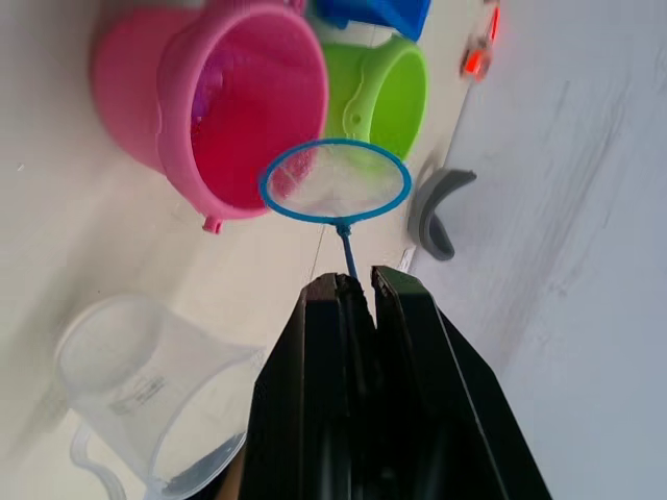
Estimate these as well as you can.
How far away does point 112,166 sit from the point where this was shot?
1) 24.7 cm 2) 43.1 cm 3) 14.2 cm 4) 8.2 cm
1
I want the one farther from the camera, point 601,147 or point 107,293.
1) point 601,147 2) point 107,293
1
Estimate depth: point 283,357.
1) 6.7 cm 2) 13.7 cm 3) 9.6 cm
1
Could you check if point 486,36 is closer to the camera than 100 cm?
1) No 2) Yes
2
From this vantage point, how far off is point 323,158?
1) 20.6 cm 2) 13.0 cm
1
